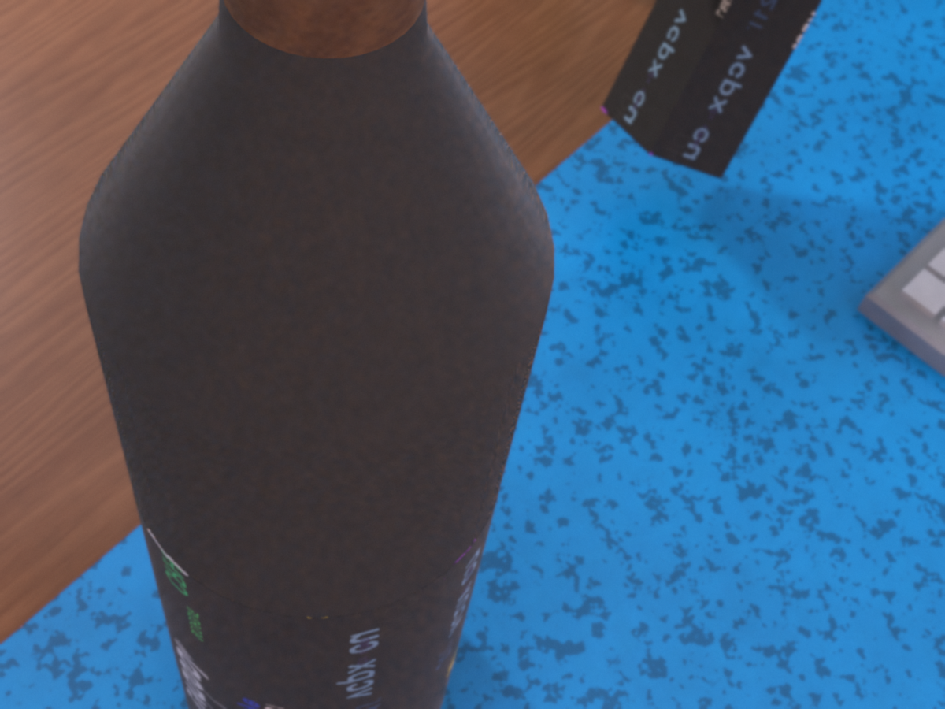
How far does pixel (x=914, y=297) lie from the point of view of this shot?
Roughly 52.9 cm from the viewpoint.
From the viewpoint of this shot, is pixel (x=609, y=17) under 90 cm away? True or false?
True
Which is further into the scene, pixel (x=656, y=62) or pixel (x=347, y=469)?
Pixel (x=656, y=62), it's more distant.
What depth does the camera see pixel (x=916, y=246) at?
Its depth is about 54.9 cm.
How far back from the lens is pixel (x=802, y=464)?
Around 50.2 cm.
If I'm looking through this camera, how far away is pixel (x=461, y=459)?
Roughly 24.8 cm.
